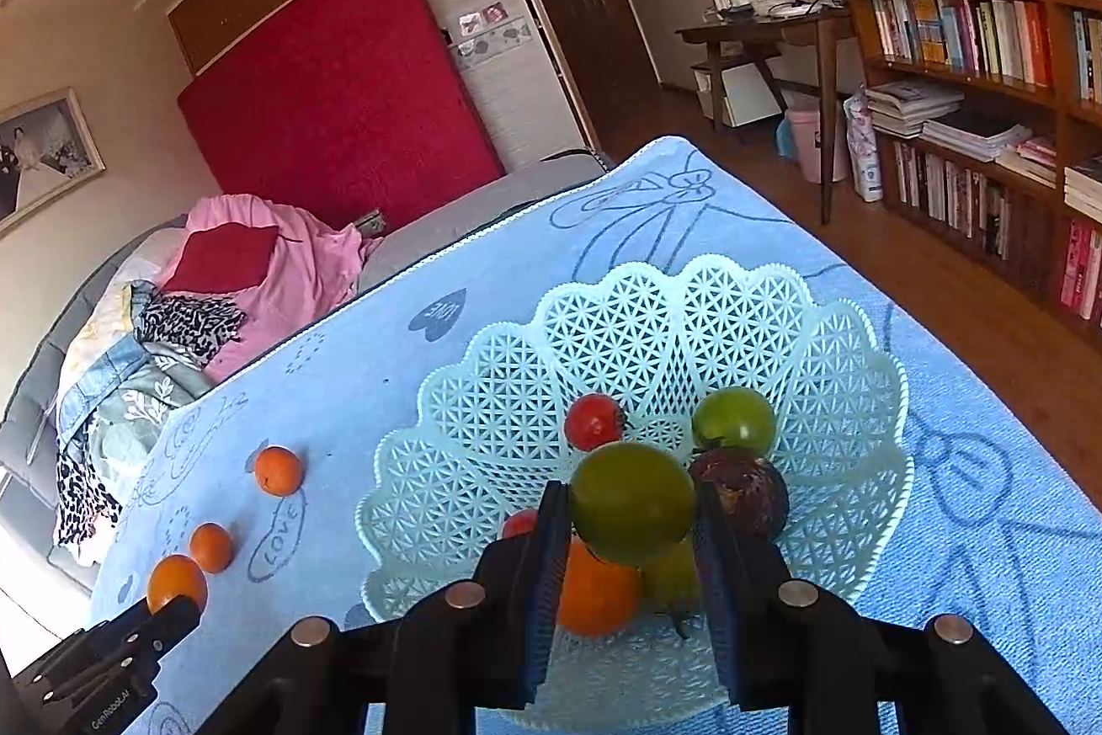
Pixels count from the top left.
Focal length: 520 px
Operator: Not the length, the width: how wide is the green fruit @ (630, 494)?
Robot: About 3 centimeters
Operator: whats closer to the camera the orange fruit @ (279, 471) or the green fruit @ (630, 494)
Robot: The green fruit
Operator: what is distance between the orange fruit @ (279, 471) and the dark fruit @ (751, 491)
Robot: About 33 centimeters
